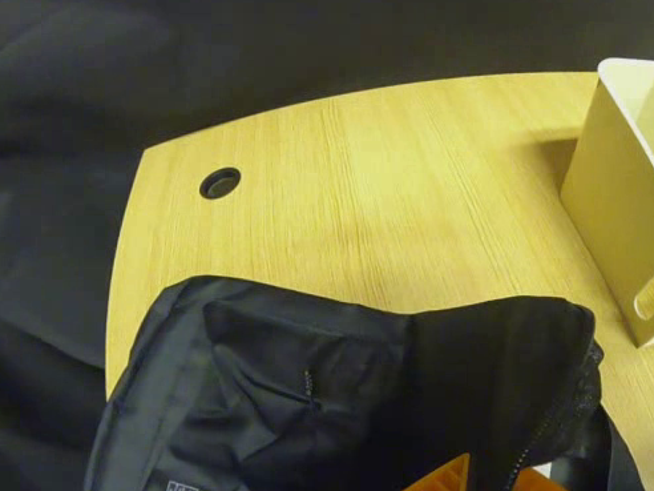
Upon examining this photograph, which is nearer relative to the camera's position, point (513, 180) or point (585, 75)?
point (513, 180)

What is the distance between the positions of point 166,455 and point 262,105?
508 millimetres

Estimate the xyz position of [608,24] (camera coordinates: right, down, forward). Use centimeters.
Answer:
(36.9, -40.4, 46.1)

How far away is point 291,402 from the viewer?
0.307 metres

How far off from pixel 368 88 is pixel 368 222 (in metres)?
0.275

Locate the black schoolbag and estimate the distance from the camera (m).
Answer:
(262, 410), 0.310 m

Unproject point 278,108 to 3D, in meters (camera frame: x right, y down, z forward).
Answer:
(-0.085, -0.227, 0.606)

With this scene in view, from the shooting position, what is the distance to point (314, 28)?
0.486 metres

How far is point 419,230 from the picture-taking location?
0.433 metres

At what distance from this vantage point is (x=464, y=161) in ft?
1.587

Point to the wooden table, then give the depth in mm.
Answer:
[382,184], 483 mm

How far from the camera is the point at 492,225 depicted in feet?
1.377

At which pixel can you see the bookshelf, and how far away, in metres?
(649, 209), 0.263 metres

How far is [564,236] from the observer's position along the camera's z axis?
395mm

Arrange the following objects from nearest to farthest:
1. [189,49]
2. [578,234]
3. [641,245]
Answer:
[641,245] < [578,234] < [189,49]

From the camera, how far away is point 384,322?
0.330 metres

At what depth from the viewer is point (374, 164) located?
506 millimetres

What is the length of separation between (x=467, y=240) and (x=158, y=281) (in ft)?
1.133

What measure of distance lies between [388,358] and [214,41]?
477mm

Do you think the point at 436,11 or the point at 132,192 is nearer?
the point at 436,11
